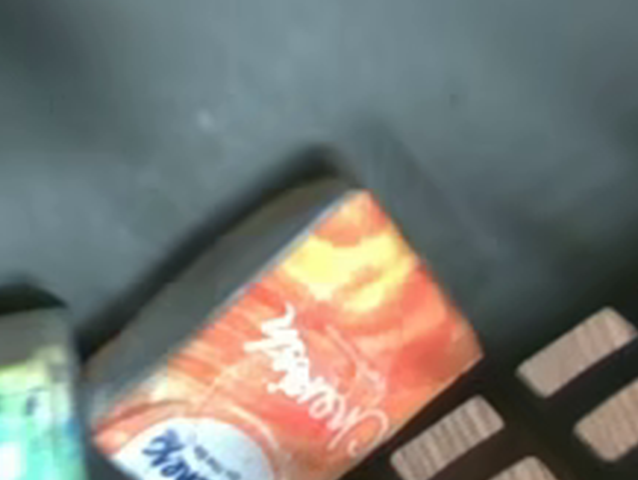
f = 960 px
i need the depth for the spot at pixel (539, 78) -> The spot at pixel (539, 78) sits 8.8 in from the camera.
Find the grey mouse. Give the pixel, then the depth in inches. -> No grey mouse in view, so I can't say.
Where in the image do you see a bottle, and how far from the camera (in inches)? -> I don't see any bottle in this image.
how far is the spot at pixel (413, 237) from the spot at pixel (19, 45) in real life -> Taking depth into account, the spot at pixel (19, 45) and the spot at pixel (413, 237) are 3.9 in apart.
Give the pixel coordinates of the orange tissue pack. -> (283, 363)
